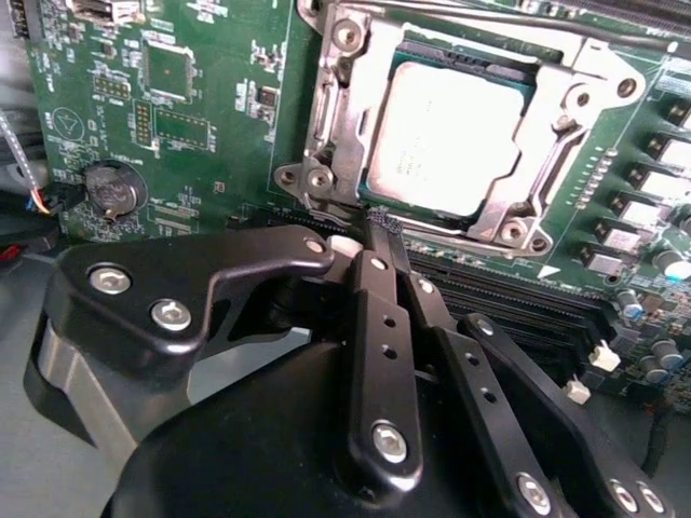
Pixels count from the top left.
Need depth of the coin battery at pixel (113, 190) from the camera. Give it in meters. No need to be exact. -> 0.16 m.
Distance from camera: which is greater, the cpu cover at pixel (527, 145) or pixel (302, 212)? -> Pixel (302, 212).
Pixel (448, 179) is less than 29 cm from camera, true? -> Yes.
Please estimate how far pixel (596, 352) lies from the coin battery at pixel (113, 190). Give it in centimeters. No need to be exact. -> 19 cm.
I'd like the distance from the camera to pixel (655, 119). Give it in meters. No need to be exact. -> 0.13 m.
